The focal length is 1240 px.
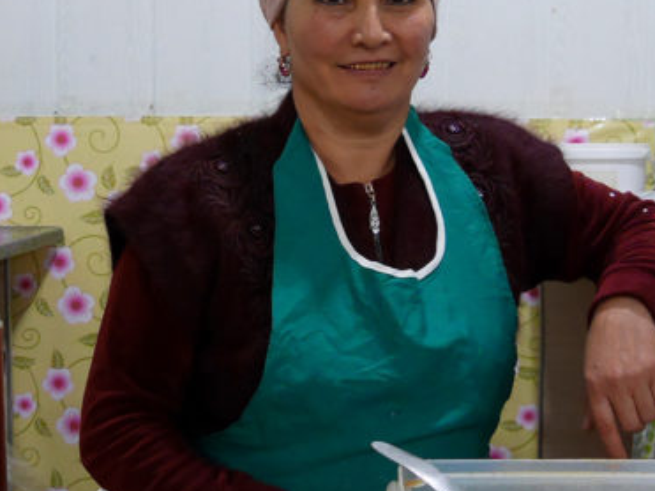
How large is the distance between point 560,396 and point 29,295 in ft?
3.97

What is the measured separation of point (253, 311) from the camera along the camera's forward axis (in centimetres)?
141

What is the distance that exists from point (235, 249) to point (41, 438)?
1.51 metres

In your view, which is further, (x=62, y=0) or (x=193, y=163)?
(x=62, y=0)

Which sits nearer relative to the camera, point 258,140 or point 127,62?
point 258,140

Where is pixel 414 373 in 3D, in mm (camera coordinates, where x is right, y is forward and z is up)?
(98, 1449, -148)

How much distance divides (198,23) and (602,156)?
36.3 inches

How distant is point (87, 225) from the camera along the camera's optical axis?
2.74 m

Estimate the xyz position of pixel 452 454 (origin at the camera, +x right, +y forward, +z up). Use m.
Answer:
(0.15, 1.51, -0.25)

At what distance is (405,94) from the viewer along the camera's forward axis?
145 cm

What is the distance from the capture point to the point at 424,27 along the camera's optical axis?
4.64 ft

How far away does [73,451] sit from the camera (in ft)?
9.07

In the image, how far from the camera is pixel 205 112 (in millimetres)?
2756

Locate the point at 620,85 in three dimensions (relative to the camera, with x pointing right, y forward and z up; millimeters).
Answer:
(624, 2738, 342)

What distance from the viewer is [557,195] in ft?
5.32

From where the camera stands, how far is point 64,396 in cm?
275

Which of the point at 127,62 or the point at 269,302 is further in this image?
the point at 127,62

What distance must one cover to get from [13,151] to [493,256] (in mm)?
1526

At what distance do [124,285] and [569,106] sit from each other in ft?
5.17

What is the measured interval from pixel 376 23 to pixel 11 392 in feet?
5.52

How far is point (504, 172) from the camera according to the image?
62.6 inches
